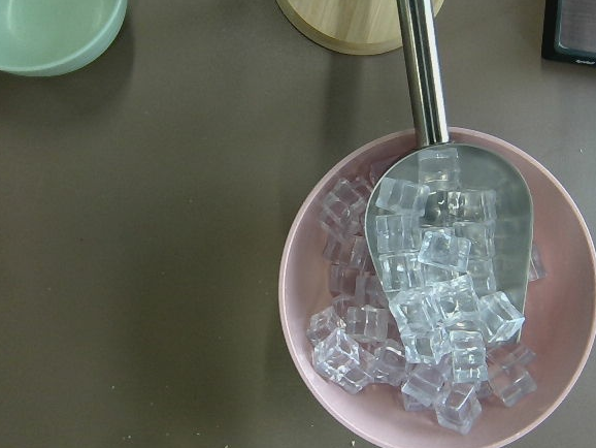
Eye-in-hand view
what's the real distance the point at (212,378) to the point at (63,134)
I need it in m. Answer: ~0.22 m
how far away is the point at (425,348) from the camera in this shot
I need it in m. Answer: ~0.30 m
Estimate the camera's range to the point at (63,134). I need it in m. Answer: ~0.37 m
camera to the point at (134,131) distance pls
I need it in m. Answer: ~0.38 m
From this vantage point, how far off is the point at (301,163)? I need it in m. Answer: ~0.39 m
Depth reading at the point at (86,69)? I need it in m. Answer: ~0.38 m
What is the true 3D distance from the point at (301,163) to the point at (425,348)? I need it in m. Answer: ~0.17 m
Not the pixel distance, the real one: how far is the point at (134,131) from the point at (550,307)? I need it in m. Answer: ~0.33 m
